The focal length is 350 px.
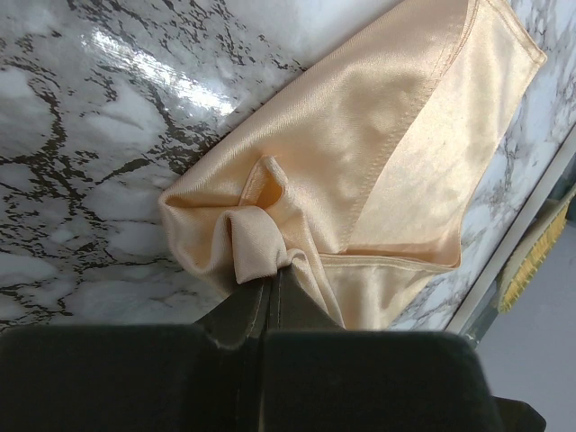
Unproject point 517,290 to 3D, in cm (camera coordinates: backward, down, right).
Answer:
(-55.9, 11.2, 36.5)

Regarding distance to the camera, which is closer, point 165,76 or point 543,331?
point 165,76

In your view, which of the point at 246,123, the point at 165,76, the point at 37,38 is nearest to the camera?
the point at 37,38

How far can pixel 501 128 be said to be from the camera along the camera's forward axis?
0.911 ft

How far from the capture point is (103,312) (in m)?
0.118

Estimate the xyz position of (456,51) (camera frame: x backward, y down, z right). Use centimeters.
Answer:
(-18.3, -8.9, 8.7)

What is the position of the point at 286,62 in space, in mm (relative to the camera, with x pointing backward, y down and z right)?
(-120, -54, -1)

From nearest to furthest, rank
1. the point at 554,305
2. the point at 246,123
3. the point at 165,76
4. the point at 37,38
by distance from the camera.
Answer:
1. the point at 37,38
2. the point at 165,76
3. the point at 246,123
4. the point at 554,305

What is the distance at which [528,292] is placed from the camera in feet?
2.324

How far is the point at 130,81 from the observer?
0.091 m

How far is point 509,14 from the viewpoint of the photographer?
0.207m

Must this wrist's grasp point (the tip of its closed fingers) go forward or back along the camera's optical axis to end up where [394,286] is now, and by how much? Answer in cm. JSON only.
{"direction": "forward", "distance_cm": 12.5}

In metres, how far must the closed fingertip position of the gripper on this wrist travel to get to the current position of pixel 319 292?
0.039

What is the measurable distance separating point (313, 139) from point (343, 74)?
27mm

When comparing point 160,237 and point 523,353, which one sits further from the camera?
point 523,353

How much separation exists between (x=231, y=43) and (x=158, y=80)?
2.5 cm

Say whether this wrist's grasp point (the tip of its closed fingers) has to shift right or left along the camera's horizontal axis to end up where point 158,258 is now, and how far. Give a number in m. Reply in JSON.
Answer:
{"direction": "left", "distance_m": 0.040}

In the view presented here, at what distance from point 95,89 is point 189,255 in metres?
0.060

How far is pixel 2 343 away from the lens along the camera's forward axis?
33mm

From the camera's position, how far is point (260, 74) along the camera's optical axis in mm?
116

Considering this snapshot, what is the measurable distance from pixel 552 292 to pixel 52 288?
836 millimetres

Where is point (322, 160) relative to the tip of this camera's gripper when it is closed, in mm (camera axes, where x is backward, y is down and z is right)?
(-4, -45, 20)

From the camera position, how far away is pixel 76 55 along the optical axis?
0.266ft

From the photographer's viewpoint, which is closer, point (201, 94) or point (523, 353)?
point (201, 94)

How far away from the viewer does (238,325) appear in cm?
7.8

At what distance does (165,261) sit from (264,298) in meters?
0.047

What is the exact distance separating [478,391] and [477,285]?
53.7cm
